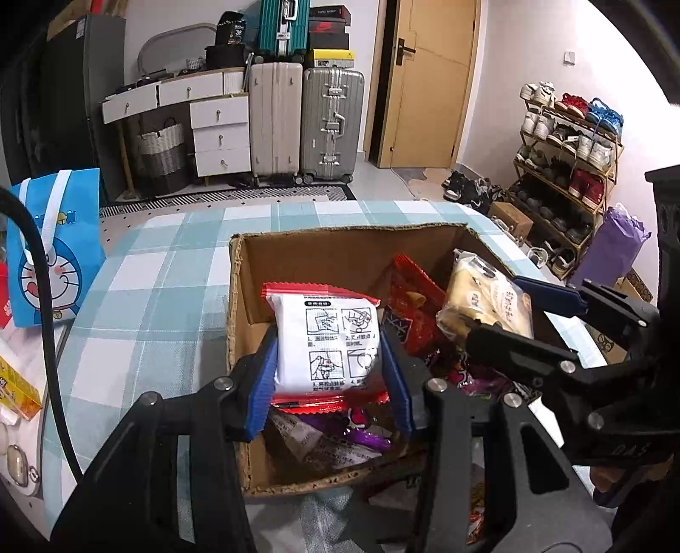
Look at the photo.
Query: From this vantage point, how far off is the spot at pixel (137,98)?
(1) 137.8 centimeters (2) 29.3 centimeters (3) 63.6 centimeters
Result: 1
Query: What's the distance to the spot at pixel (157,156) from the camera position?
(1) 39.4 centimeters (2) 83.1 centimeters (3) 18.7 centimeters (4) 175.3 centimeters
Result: 4
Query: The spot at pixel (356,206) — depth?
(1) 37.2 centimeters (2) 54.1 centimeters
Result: 2
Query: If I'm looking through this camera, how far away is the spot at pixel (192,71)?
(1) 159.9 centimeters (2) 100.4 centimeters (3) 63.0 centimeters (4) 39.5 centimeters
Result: 1
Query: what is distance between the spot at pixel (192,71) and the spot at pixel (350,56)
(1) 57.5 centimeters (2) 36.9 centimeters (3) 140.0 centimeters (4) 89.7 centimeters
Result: 3
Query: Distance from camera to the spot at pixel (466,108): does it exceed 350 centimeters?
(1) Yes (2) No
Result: 2
